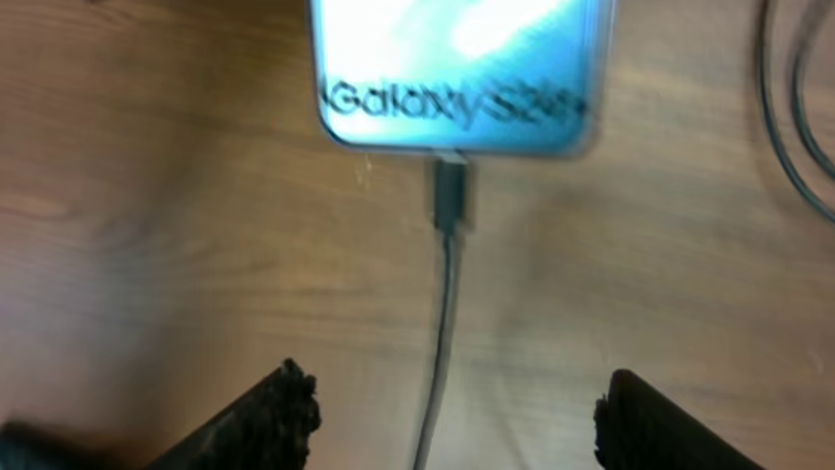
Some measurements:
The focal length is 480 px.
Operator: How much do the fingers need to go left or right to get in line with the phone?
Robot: 0.001 meters to the left.
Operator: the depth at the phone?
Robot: 0.119 meters, roughly.
